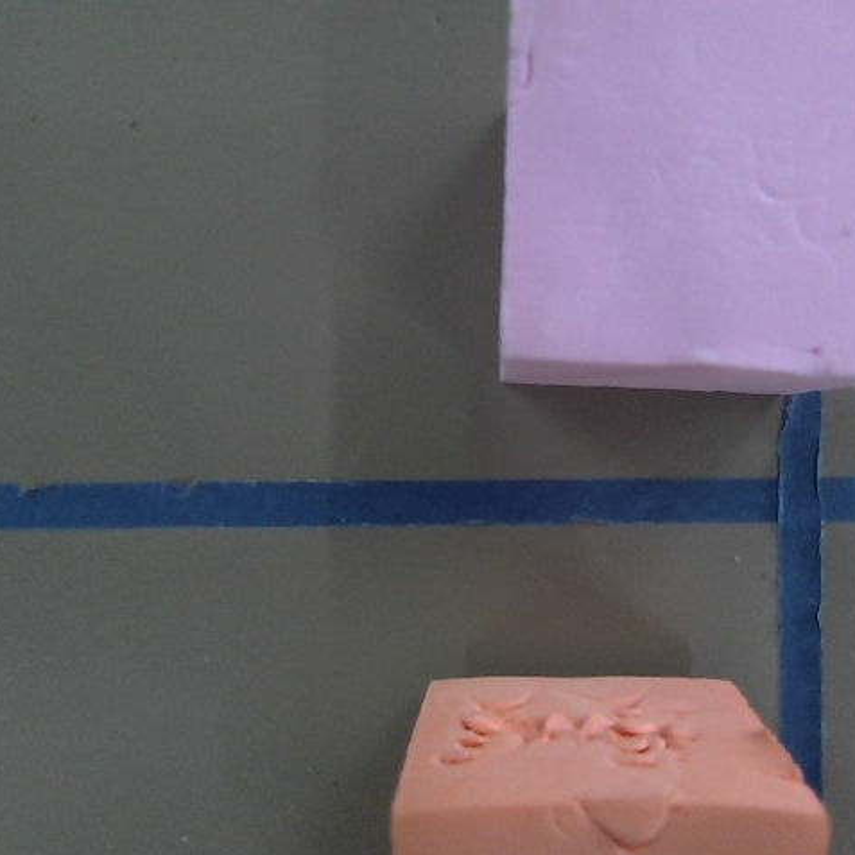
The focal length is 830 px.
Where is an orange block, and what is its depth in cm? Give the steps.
Pixel: (603, 775)
Edges: (402, 768), (798, 768)
Size in pixels = 798 - 402 = 396 px
True size ≈ 5.9 cm
Depth = focal length · true size / size in pixels = 830 · 5.9 / 396 = 12.4 cm
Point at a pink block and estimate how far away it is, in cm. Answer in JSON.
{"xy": [712, 187], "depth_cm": 12.1}
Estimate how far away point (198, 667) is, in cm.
17.5
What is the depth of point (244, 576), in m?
0.176
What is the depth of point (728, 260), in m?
0.121
